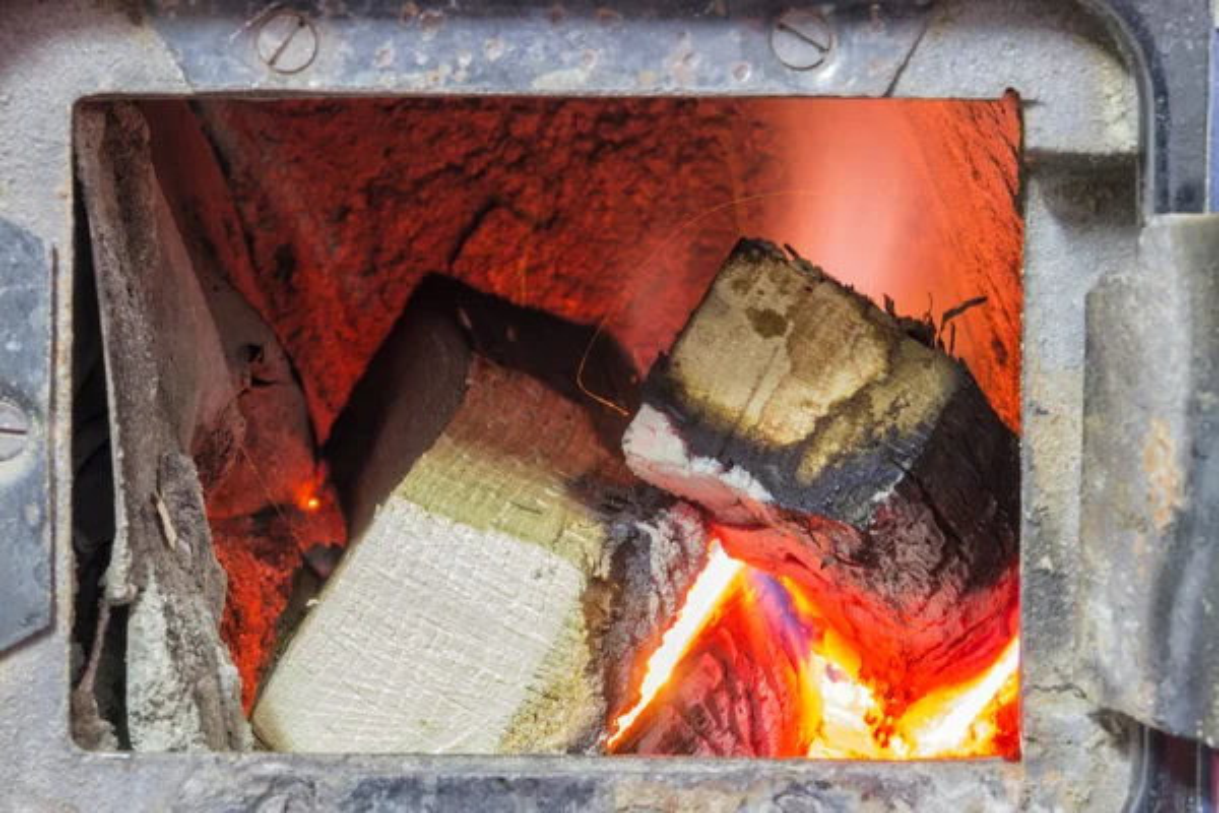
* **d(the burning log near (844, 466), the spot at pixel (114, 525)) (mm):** 201
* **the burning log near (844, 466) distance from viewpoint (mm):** 600
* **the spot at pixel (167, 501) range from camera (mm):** 564
